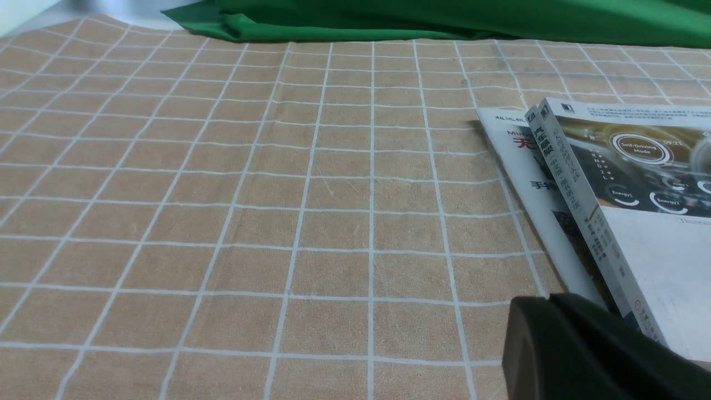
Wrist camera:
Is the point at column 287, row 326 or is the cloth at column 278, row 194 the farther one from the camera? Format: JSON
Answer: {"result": "cloth at column 278, row 194"}
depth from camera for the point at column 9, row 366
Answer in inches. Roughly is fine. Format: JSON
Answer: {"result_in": 10}
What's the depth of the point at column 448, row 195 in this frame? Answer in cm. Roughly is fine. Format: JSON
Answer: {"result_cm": 38}
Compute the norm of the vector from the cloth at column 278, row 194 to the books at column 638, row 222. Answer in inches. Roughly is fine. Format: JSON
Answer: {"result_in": 10}
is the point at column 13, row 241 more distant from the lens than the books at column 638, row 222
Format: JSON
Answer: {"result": true}
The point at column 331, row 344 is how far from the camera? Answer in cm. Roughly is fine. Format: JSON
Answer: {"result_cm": 27}
